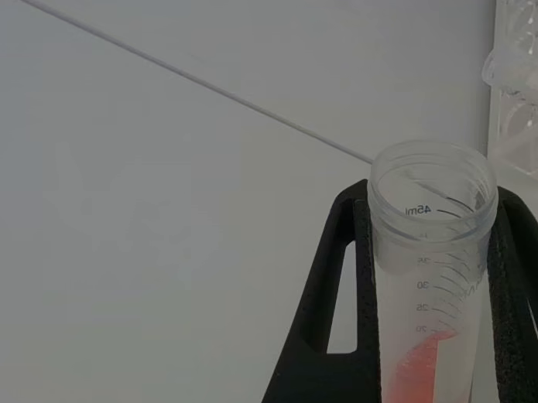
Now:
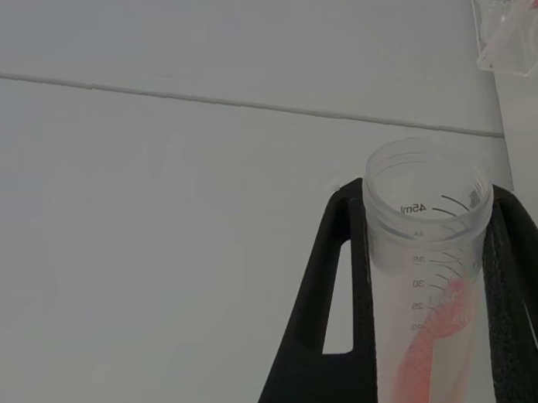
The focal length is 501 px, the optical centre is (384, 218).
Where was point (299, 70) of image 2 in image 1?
[321, 96]
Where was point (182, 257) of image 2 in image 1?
[166, 246]
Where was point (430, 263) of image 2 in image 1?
moved
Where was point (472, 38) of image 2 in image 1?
[475, 116]
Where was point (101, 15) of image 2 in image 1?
out of view
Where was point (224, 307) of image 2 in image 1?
[195, 307]
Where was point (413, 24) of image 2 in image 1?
[429, 87]
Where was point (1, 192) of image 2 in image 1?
out of view
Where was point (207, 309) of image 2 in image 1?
[178, 305]
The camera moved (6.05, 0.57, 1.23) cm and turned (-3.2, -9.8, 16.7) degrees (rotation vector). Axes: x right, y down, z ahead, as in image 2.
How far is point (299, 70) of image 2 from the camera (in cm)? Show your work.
Match in image 1: (321, 96)
Lens distortion: small
Corrected for the turn = (321, 96) rotated by (3.2, 9.8, -16.7) degrees = (369, 79)
Parallax in x = 369 - 299 = 70 px
Pixels from centre = 369 - 384 = -15 px
Depth = (focal length * move right - pixels from centre * move ahead) / parallax = (501 * 6.05 - (-15) * 1.23) / 70 = (3031.05 - (-18.45)) / 70 = 3049.5 / 70 = 43.6 cm
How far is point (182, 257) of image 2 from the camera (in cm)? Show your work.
Match in image 1: (166, 246)
Lens distortion: small
Corrected for the turn = (166, 246) rotated by (3.2, 9.8, -16.7) degrees = (273, 263)
Parallax in x = 273 - 182 = 91 px
Pixels from centre = 273 - 384 = -111 px
Depth = (focal length * move right - pixels from centre * move ahead) / parallax = (501 * 6.05 - (-111) * 1.23) / 91 = (3031.05 - (-136.53)) / 91 = 3167.58 / 91 = 34.8 cm
